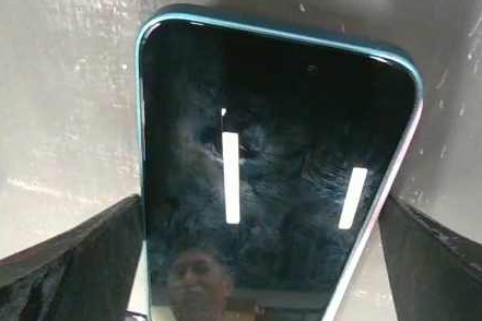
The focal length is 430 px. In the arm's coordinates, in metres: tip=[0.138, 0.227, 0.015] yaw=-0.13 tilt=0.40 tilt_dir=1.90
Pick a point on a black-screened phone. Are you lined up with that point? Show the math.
Black-screened phone: pixel (274, 187)
Where the gripper would land: (263, 204)
Error right in the picture: about 0.007 m
Error up in the picture: about 0.020 m
Picture right, in the arm's axes = (cos(yaw), sin(yaw)) = (cos(-0.13), sin(-0.13)) = (0.992, -0.130)
Picture up, in the arm's axes = (-sin(yaw), cos(yaw)) = (0.130, 0.992)
Move = error right * picture right + error up * picture up = 0.007 * (0.992, -0.130) + 0.020 * (0.130, 0.992) = (0.010, 0.019) m
Target = tip + move = (0.138, 0.227) + (0.010, 0.019) = (0.148, 0.246) m
Length of the move = sqrt(0.010^2 + 0.019^2) = 0.021 m
Lined up (within 0.02 m)? 0.021 >= 0.02, so no
